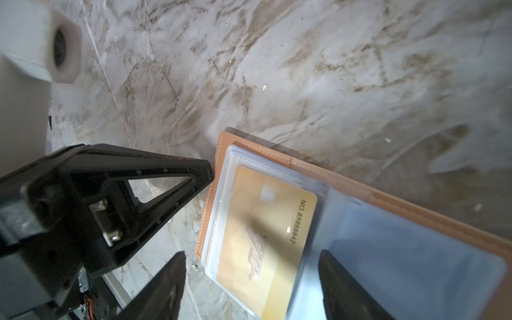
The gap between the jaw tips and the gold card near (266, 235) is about 19 mm.
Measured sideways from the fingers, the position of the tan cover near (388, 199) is 66 mm to the right.
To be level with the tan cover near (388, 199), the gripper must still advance 7 mm.
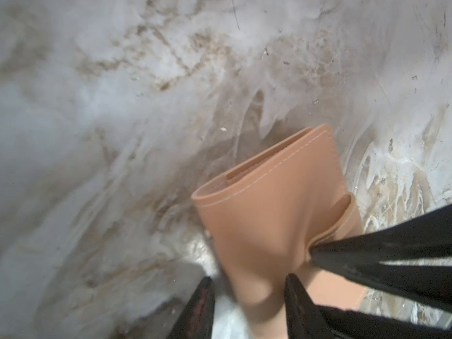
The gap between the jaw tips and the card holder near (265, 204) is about 38 mm.
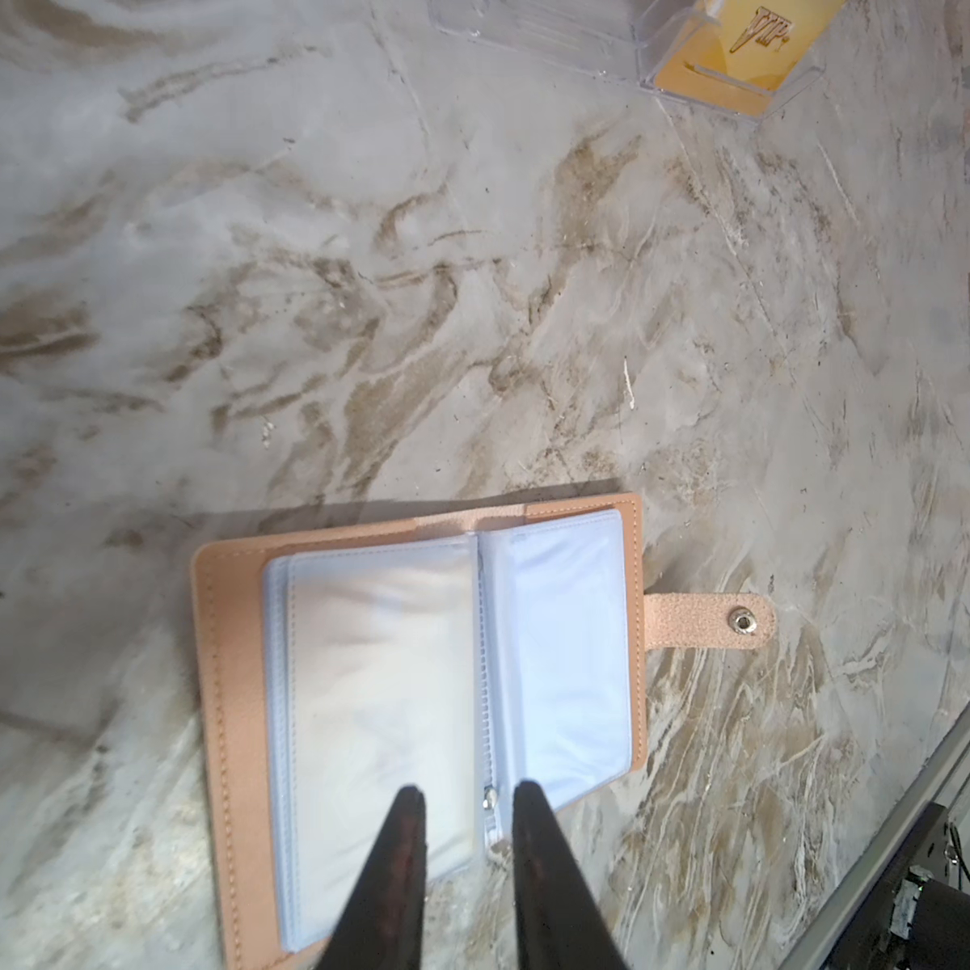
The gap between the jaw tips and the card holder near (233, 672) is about 68 mm.
